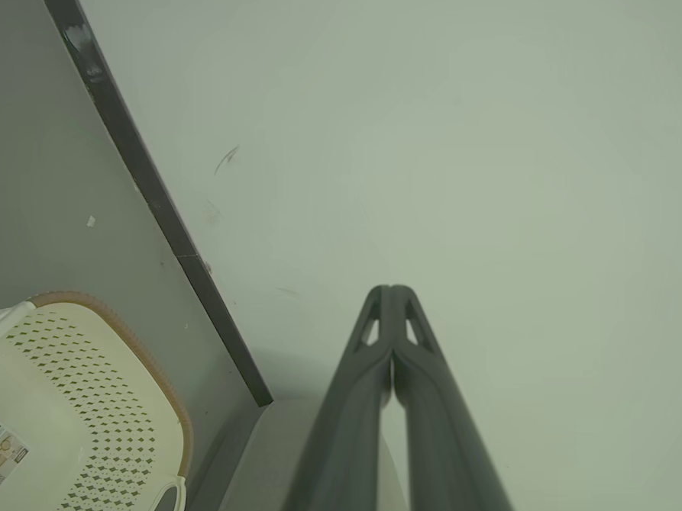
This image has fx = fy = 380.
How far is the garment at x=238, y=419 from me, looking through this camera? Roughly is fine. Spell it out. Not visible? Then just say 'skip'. skip
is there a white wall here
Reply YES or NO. YES.
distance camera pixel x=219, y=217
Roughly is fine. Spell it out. Sixty-one centimetres.
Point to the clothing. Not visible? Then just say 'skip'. skip
